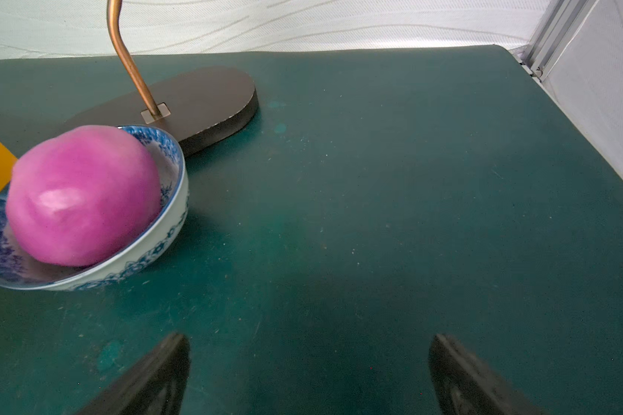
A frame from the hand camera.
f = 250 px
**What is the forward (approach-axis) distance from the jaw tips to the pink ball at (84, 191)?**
Approximately 6.4 cm.

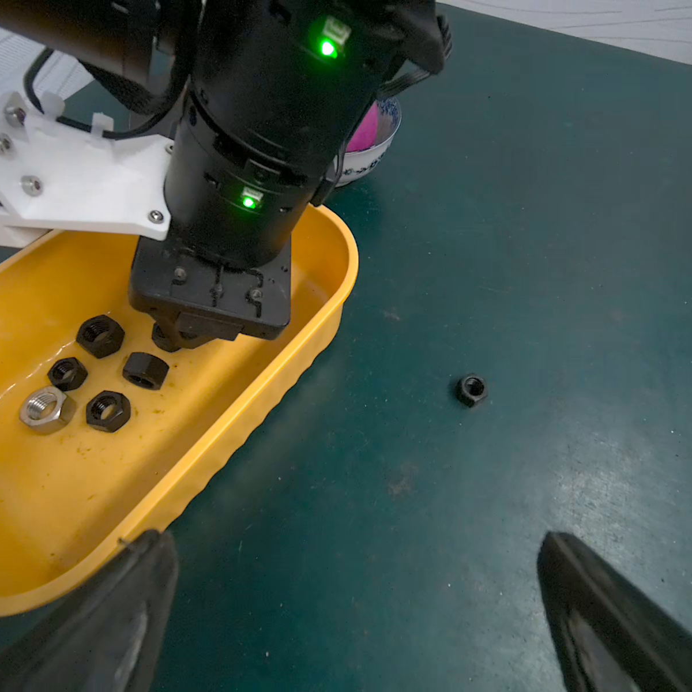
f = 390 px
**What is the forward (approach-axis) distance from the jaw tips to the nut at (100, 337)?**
Approximately 17.3 cm.

